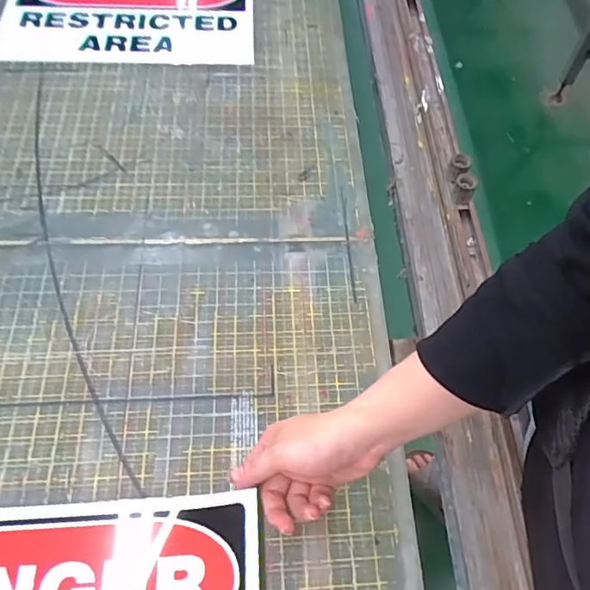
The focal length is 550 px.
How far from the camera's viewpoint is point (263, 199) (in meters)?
0.660

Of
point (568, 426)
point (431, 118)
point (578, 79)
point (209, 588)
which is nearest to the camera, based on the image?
point (568, 426)

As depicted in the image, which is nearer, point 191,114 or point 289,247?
point 289,247

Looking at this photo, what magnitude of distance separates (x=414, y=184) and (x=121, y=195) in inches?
13.92

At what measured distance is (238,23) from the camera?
0.843 meters

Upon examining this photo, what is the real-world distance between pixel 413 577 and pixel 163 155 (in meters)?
0.548

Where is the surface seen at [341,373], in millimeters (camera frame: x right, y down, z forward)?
(47, 79, 543)

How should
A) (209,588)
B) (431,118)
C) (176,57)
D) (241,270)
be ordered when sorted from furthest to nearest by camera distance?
(176,57) → (431,118) → (241,270) → (209,588)

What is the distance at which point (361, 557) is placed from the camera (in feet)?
1.484

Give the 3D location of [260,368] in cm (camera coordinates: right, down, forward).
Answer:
(-3.4, 7.3, 54.4)

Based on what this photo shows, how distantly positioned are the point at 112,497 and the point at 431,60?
2.247ft

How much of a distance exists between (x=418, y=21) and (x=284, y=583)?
0.773 metres

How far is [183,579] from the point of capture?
0.437 m

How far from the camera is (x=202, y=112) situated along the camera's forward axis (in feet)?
2.416

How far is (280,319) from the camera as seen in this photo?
1.875 feet

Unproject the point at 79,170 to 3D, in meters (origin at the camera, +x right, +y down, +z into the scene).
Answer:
(-0.257, -0.148, 0.678)

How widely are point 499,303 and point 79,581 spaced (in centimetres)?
39.6

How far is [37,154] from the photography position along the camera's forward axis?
0.691 m

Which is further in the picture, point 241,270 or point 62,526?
point 241,270

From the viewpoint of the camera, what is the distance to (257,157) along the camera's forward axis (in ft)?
2.278

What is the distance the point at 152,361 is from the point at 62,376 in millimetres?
84

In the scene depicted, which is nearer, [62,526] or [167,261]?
[62,526]

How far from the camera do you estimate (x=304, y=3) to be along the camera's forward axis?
0.870 meters
